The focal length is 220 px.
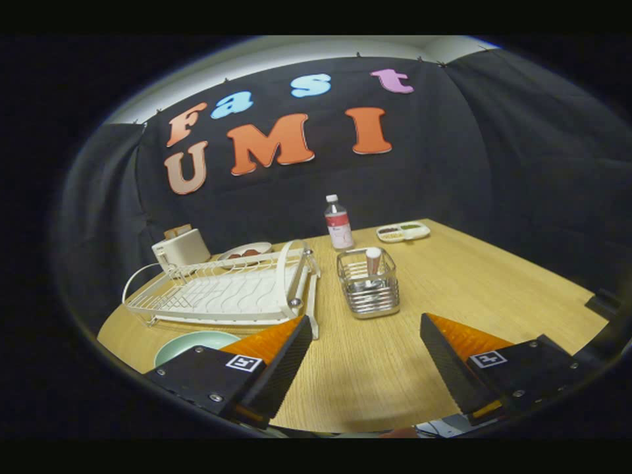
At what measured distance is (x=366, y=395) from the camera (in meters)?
0.149

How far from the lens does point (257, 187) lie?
815 mm

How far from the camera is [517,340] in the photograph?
12.9cm

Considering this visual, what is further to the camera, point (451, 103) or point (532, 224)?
point (451, 103)

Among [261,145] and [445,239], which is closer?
[445,239]

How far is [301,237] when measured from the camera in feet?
2.827

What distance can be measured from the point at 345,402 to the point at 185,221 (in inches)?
39.84

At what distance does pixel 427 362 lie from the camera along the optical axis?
16.7 cm

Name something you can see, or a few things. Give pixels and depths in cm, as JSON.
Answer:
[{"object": "bottle", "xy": [338, 222], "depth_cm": 56.7}, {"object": "basket", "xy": [368, 283], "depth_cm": 28.9}, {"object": "tray", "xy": [402, 231], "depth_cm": 61.5}, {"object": "toaster", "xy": [180, 249], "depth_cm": 61.0}, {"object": "bench", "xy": [491, 289], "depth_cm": 24.2}, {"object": "rack", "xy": [220, 292], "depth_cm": 47.0}]

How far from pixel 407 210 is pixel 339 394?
30.88 inches

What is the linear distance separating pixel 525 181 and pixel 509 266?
552mm

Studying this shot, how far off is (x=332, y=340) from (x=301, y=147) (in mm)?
747

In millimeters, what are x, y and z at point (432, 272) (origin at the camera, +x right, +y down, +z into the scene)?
(220, 78, 362)

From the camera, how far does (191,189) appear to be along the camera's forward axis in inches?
32.87

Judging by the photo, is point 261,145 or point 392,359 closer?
point 392,359

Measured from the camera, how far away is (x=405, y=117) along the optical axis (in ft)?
2.244

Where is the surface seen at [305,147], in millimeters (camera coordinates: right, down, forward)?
(-55, -387, 758)

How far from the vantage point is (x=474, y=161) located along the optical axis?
0.688 m
